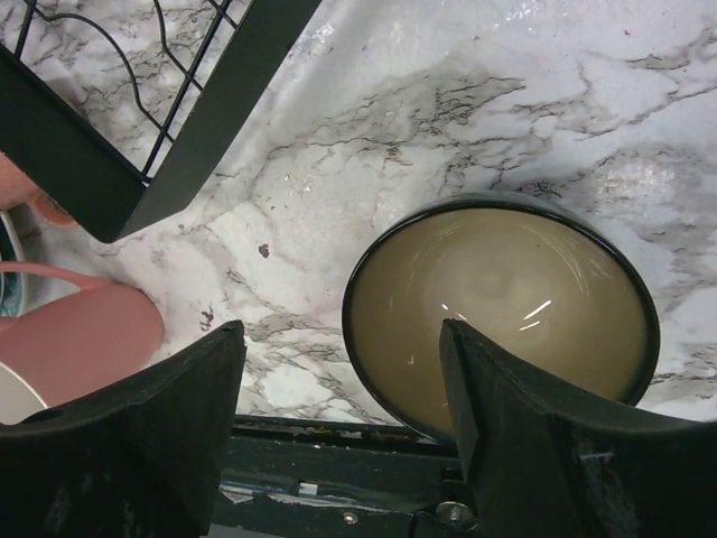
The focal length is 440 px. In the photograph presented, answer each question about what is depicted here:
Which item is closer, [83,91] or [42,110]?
[42,110]

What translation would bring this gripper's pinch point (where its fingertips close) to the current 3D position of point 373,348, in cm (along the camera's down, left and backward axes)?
(1.6, -1.1, -5.5)

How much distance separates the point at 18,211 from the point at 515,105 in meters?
0.358

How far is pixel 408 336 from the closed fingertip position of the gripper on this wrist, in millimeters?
70

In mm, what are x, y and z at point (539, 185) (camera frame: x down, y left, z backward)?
(-41, -85, -209)

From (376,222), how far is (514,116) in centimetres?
8.8

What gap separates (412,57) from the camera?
20.1cm

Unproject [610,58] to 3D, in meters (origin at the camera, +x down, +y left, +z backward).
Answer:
(-0.088, -0.102, -0.179)

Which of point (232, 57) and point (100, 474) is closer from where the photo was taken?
point (100, 474)

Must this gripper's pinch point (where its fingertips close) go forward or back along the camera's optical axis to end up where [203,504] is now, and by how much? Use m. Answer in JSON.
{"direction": "back", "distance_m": 0.043}

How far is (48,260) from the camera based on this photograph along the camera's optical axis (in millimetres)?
344

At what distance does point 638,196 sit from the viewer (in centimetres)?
19.8

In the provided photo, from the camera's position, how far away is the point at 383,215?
24.1 centimetres

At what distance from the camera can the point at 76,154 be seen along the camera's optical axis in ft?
0.735

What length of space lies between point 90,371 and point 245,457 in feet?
0.550

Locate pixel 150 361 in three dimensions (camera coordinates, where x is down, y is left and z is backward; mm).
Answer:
(74, 174, -360)

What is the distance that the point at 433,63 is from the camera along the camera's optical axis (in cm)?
20.0

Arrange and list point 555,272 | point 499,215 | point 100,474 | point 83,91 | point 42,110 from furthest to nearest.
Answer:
point 83,91 → point 42,110 → point 555,272 → point 499,215 → point 100,474

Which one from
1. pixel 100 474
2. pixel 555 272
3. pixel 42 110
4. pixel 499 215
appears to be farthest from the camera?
pixel 42 110

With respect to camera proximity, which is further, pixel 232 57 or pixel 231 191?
pixel 231 191

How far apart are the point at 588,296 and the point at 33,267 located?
316 mm

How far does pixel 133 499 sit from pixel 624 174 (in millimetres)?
216

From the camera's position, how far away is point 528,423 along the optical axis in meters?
0.073

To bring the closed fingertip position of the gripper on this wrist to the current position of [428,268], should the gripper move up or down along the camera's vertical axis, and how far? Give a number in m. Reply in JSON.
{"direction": "up", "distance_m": 0.021}

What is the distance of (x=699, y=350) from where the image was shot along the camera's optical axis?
0.221 meters

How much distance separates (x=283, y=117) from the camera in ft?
0.764

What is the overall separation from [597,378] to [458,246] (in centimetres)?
8.1
